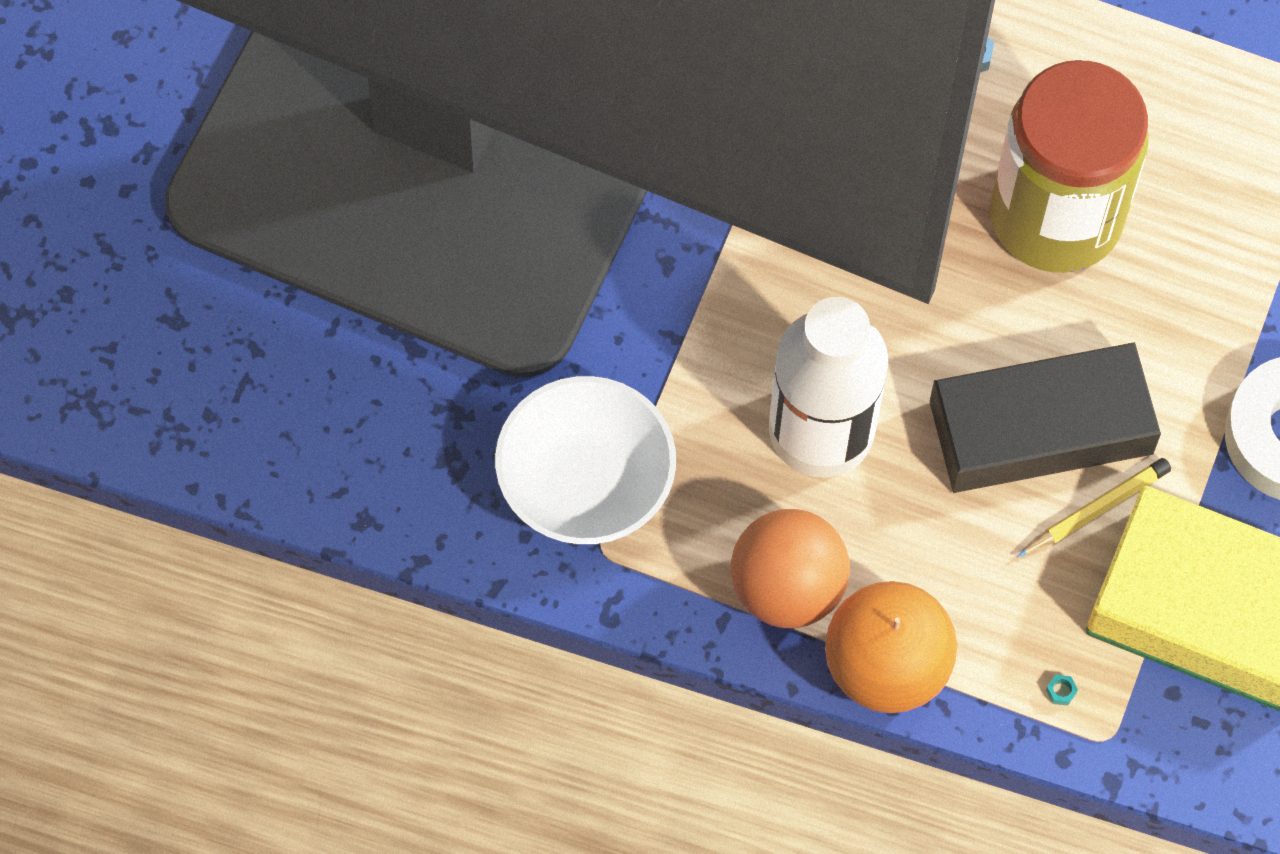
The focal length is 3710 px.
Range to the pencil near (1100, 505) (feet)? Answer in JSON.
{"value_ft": 5.9}
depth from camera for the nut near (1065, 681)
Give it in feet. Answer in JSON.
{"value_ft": 5.8}
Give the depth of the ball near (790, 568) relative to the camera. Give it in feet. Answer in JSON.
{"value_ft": 5.7}
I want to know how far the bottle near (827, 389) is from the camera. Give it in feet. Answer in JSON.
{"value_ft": 5.7}
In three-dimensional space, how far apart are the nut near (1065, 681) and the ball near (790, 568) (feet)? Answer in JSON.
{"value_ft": 0.5}
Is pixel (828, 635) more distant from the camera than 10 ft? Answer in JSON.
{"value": false}
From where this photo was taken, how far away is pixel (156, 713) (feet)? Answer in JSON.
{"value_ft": 8.8}
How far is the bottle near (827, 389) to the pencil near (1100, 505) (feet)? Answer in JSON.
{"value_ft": 0.5}
